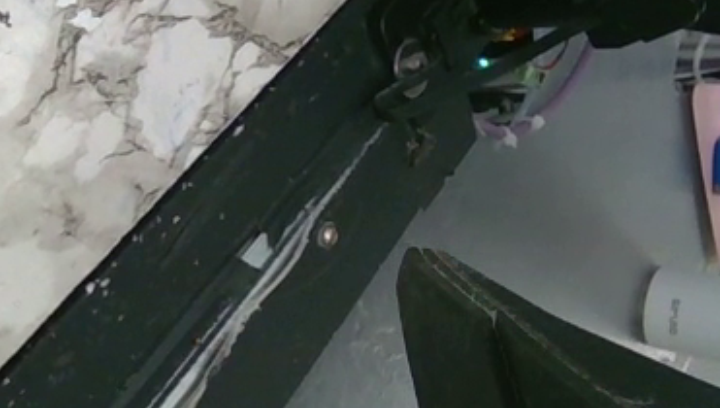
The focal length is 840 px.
Could you estimate how much farther point [35, 263] is from the camera than point [425, 313]?
1. 13.2 centimetres
2. 6.8 centimetres
3. 50.0 centimetres
4. 25.7 centimetres

1. 13.2 centimetres

How far does the camera sit from point [218, 286]?
1. 118.3 centimetres
2. 34.6 centimetres
3. 64.0 centimetres

2. 34.6 centimetres

I'm trying to figure out how much farther back point [99, 282] is than point [457, 337]. Any idea?
1. 11.6 centimetres
2. 17.1 centimetres
3. 7.9 centimetres
4. 5.3 centimetres

2. 17.1 centimetres

Which has the lower depth value, point [371, 175] or point [600, 208]?
1. point [371, 175]
2. point [600, 208]

1. point [371, 175]

Let me check the distance from point [371, 175] to point [218, 286].
1. 20.0 centimetres
2. 36.6 centimetres
3. 10.9 centimetres

3. 10.9 centimetres

In three-dimensional space, how far apart are point [425, 313] and point [457, 337]?

1.4 centimetres

